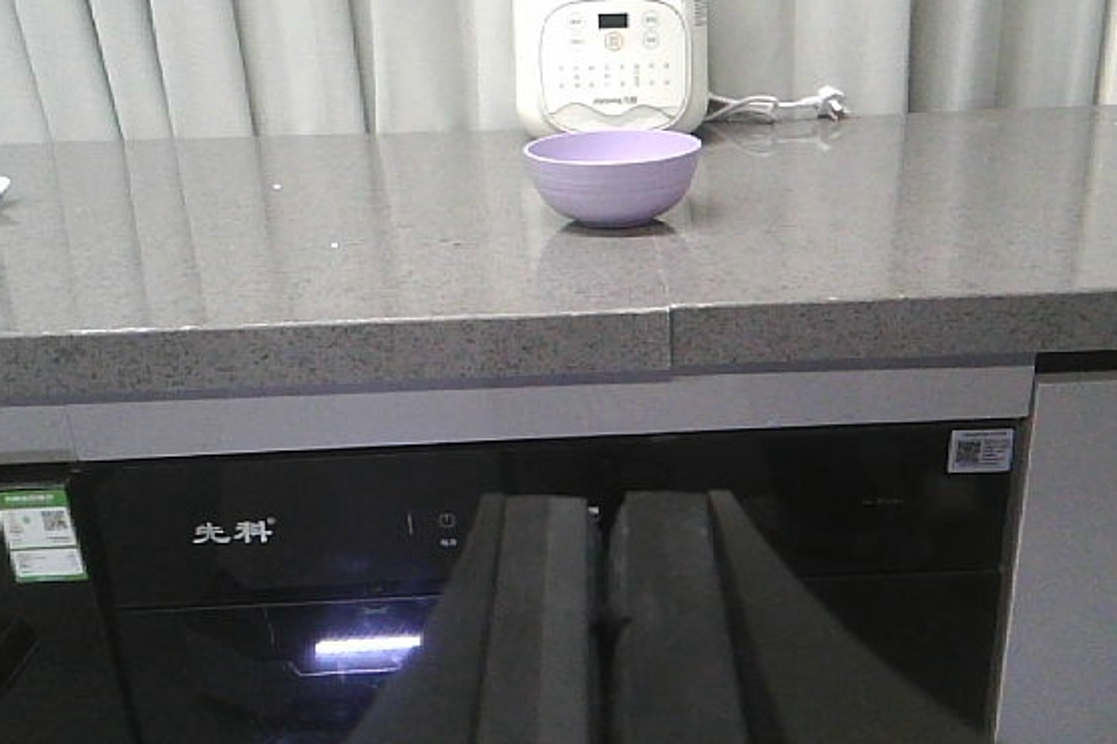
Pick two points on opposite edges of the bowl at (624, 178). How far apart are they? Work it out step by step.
Physical size ≈ 11.8 cm
Opposite edges: (531, 178), (692, 178)
Apparent size = 692 - 531 = 161 px
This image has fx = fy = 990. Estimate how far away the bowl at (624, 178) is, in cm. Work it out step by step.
Distance from the camera = focal length * physical size / apparent size = 990 * 11.8 / 161 = 72.6 cm
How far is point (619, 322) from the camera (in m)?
0.582
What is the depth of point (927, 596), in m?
0.670
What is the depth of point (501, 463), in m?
0.632
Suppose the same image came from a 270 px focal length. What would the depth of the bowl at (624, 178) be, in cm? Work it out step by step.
Distance from the camera = focal length * physical size / apparent size = 270 * 11.8 / 161 = 19.8 cm
